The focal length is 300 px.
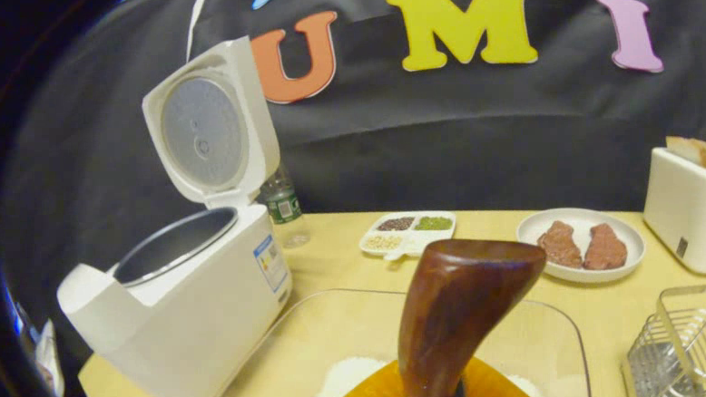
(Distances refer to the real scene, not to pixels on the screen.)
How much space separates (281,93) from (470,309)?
0.853m

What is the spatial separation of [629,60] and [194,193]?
3.216 feet

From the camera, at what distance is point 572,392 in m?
0.133

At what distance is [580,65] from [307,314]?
2.709ft

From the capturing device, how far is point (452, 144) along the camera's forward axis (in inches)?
27.77

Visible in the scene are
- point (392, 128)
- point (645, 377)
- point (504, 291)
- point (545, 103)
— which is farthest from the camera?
point (392, 128)

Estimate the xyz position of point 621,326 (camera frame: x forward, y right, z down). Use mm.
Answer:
(173, 265, 141)

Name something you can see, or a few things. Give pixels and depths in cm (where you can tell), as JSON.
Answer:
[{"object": "glass rice dish", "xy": [563, 345]}, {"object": "open rice cooker", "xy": [181, 308]}, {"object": "wooden spoon", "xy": [455, 308], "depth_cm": 6.4}]

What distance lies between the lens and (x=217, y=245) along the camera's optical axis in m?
0.270

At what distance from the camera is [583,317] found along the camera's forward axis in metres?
0.210

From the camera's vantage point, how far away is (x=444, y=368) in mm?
69

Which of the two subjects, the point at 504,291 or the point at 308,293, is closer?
the point at 504,291

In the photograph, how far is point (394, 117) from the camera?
73.5 cm

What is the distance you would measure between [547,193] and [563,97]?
0.298m

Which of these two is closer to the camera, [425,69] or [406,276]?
[406,276]

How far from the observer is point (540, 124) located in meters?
0.595

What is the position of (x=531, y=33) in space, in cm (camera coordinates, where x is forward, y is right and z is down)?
(52.0, 38.7, -49.6)

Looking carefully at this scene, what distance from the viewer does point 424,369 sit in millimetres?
72
